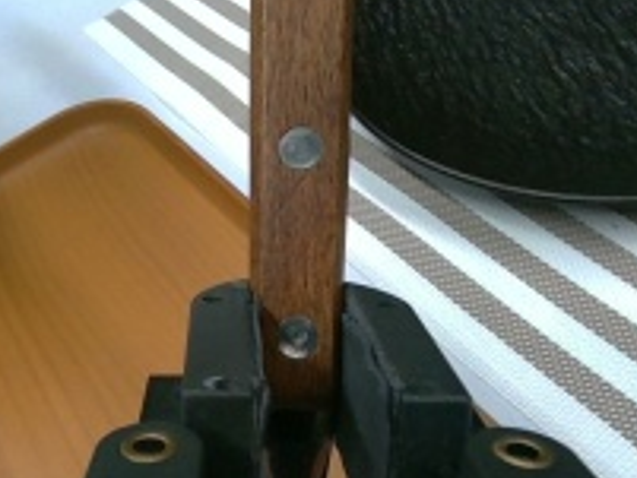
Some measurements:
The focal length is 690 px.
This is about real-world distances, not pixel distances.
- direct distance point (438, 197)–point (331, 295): 192 millimeters
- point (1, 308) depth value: 254 millimeters
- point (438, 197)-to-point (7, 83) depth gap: 84 millimeters
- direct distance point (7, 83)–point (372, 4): 193 millimeters
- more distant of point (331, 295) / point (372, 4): Point (372, 4)
